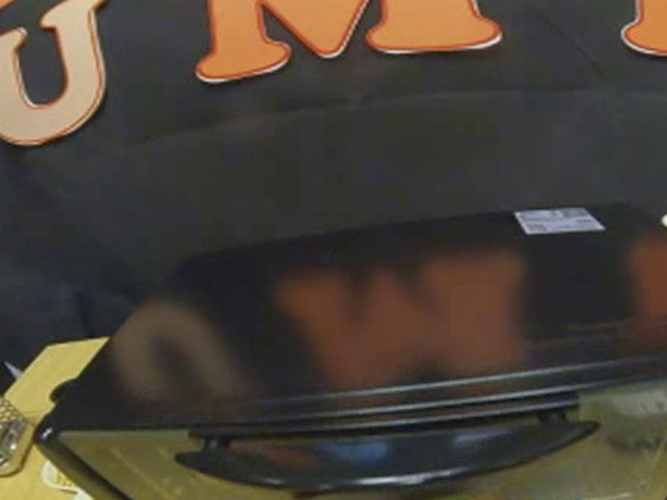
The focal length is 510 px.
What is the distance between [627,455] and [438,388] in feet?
0.310

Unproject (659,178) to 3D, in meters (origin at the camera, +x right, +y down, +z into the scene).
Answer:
(0.419, -0.129, 0.575)

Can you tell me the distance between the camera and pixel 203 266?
0.370m

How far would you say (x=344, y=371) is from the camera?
0.204 m

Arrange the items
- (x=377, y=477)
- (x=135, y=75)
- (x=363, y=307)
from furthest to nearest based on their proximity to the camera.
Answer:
(x=135, y=75), (x=363, y=307), (x=377, y=477)

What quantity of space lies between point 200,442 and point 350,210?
1.676ft

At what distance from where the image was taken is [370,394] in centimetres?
18.7

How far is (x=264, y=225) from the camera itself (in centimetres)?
70.7

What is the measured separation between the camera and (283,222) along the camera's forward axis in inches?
27.61

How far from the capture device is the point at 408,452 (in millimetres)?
164

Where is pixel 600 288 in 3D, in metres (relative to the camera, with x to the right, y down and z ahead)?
(0.129, 0.018, 0.224)

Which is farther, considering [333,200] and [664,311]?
[333,200]

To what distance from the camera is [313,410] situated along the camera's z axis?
0.608 ft

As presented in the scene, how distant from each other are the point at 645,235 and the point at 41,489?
24.80 inches

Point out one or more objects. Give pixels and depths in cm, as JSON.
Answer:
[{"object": "dark curved handle", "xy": [394, 449], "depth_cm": 16.6}, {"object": "black toaster oven", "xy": [425, 371], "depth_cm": 19.2}]

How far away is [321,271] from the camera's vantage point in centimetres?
31.2

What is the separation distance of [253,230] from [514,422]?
0.584 metres

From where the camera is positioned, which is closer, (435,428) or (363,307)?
(435,428)
